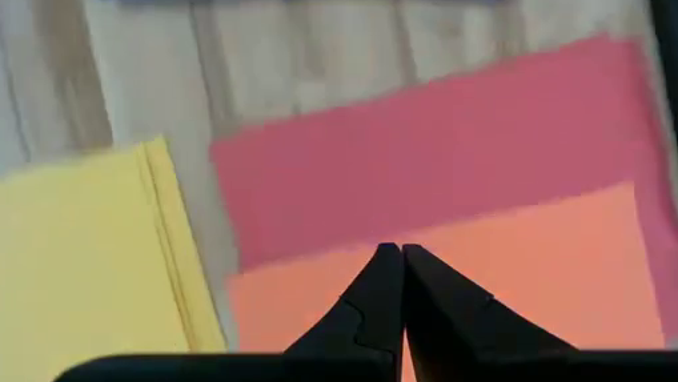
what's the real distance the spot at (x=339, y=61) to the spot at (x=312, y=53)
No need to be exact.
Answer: 2 cm
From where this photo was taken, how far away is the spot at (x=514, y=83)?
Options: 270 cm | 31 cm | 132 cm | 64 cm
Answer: 31 cm
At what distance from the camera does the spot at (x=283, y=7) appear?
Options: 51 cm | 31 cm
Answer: 31 cm
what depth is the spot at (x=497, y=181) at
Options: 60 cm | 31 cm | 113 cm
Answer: 31 cm
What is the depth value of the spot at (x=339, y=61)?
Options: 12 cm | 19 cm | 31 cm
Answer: 31 cm
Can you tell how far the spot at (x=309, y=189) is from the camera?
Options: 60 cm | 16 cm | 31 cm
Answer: 31 cm
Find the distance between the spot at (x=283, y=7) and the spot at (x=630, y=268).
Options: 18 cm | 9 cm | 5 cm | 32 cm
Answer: 32 cm
